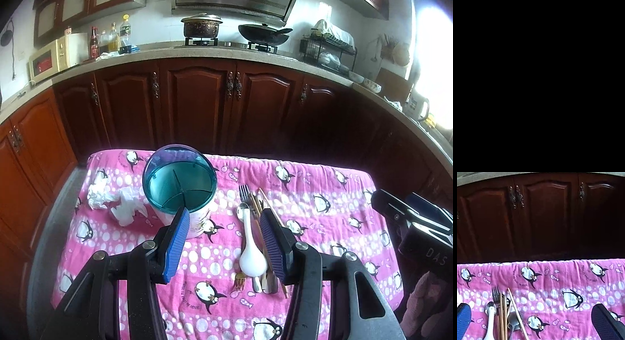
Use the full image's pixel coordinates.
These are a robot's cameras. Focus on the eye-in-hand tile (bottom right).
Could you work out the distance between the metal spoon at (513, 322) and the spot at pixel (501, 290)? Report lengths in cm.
About 10.7 cm, straight-line.

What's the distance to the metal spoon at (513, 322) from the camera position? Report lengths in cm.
The metal spoon at (513, 322) sits about 32.6 cm away.

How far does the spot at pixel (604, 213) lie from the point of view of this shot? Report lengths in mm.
It's roughly 1009 mm from the lens.

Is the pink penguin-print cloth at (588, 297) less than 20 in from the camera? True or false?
True

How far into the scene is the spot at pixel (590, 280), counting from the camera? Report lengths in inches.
Depth: 15.4 in.

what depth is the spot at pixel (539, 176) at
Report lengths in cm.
About 81.8 cm from the camera.

